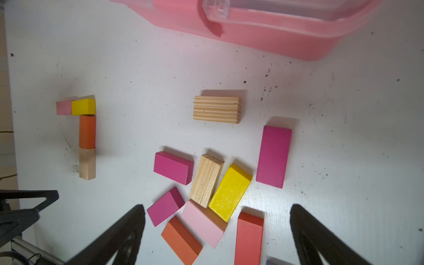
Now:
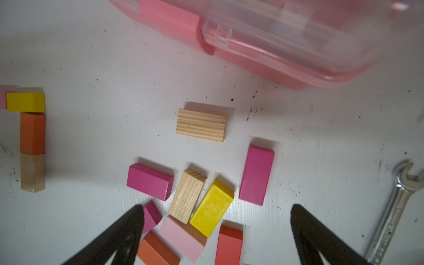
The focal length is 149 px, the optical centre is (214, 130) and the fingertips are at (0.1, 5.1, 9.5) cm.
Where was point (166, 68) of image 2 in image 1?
[183, 62]
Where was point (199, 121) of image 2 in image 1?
[213, 105]
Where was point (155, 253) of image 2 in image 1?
[179, 238]
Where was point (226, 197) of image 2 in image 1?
[243, 180]
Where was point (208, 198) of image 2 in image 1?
[225, 181]
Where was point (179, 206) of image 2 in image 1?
[198, 190]
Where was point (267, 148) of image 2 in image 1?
[284, 127]
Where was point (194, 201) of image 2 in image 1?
[212, 185]
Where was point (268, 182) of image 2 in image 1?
[287, 164]
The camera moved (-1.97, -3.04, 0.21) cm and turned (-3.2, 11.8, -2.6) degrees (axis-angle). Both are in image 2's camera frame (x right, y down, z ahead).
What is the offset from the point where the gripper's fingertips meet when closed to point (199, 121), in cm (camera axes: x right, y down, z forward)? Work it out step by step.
Match in image 1: (213, 105)
Lens distortion: small
Corrected for the turn = (213, 105) rotated by (3.2, -11.8, 2.6) degrees = (183, 95)
Shift in y = 95 − 121 = -26 px
Pixels from centre = 95 − 130 = -35 px
Depth = (focal length × move down − pixels from centre × move ahead) ÷ shift = (149 × (-3.04) − (-35) × 0.21) ÷ (-26) = (-452.96 − (-7.35)) ÷ (-26) = -445.61 ÷ (-26) = 17.1 cm
Right of the camera ≈ -1.8 cm
Down from the camera ≈ -0.9 cm
From the fingertips = (right, down, depth) − fingertips = (-1.8, -0.9, 17.1) − (0.1, 5.1, 9.5) = (-1.9, -6.0, 7.6) cm
Between the fingers? no
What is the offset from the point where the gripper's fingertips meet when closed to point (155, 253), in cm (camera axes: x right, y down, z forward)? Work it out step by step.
Match in image 1: (179, 238)
Lens distortion: small
Corrected for the turn = (179, 238) rotated by (3.2, -11.8, 2.6) degrees = (142, 231)
Shift in y = 231 − 253 = -22 px
Pixels from centre = 231 − 130 = 101 px
Depth = (focal length × move down − pixels from centre × move ahead) ÷ shift = (149 × (-3.04) − 101 × 0.21) ÷ (-22) = (-452.96 − 21.21) ÷ (-22) = -474.17 ÷ (-22) = 21.6 cm
Right of the camera ≈ -8.6 cm
Down from the camera ≈ 16.7 cm
From the fingertips = (right, down, depth) − fingertips = (-8.6, 16.7, 21.6) − (0.1, 5.1, 9.5) = (-8.7, 11.6, 12.1) cm
Between the fingers? no
